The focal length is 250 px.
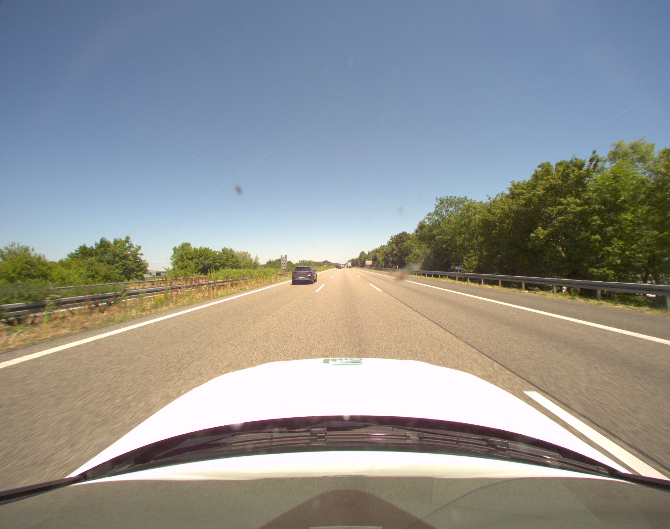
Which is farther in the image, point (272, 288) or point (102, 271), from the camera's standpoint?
point (102, 271)

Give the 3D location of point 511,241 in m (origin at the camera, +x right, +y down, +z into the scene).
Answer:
(12.55, -1.56, 18.32)

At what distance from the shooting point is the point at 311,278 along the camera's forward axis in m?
19.0

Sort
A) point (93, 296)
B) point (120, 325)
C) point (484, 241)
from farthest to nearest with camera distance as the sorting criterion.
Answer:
point (484, 241), point (93, 296), point (120, 325)

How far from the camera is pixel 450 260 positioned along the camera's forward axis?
3187 centimetres

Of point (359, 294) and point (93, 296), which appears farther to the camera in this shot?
point (359, 294)

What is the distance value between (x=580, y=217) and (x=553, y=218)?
4.20 feet

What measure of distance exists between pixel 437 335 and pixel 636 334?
13.1 ft

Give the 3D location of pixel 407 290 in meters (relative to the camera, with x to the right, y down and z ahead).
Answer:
(3.86, 1.57, 14.33)

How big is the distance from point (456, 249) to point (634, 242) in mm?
16933

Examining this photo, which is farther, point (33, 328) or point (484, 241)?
point (484, 241)

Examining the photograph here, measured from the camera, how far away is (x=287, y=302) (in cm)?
1058

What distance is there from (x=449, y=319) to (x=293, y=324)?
419cm

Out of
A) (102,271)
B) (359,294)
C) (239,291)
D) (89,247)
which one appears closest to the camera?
(359,294)

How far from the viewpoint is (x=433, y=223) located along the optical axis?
33215 millimetres

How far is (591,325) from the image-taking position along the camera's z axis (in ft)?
19.3

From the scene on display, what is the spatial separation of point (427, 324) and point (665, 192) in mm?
12265

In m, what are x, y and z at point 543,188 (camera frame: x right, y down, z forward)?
(12.95, -4.67, 15.96)

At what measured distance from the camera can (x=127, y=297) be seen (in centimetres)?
928

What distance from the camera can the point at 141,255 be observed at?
39397 mm

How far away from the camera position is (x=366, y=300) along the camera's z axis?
35.9 feet

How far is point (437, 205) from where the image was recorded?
104 feet

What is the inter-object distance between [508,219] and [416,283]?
8.06 metres
